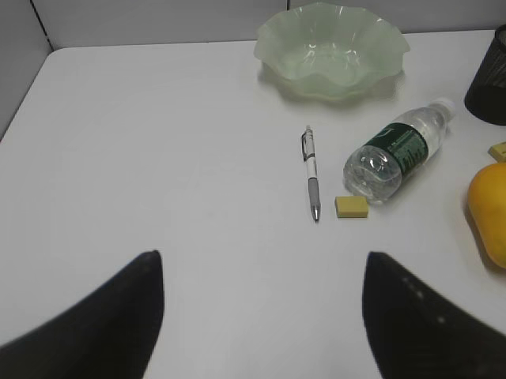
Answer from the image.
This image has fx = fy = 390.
Query: where's the yellow eraser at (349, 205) relative to the fingertips? xyz in centimetres, axes x right, y down, z forward
Result: (10.0, 0.0, 29.3)
Query: How is the yellow mango positioned relative to the gripper's fingertips? Answer with x, y, z in centimetres, where the camera axes are x right, y down, z forward.
Result: (22.7, -1.9, 26.4)
Query: camera frame (x right, y down, z forward): where is the bottle relative to the fingertip point, in centimetres?
Result: (12.7, -4.0, 28.1)
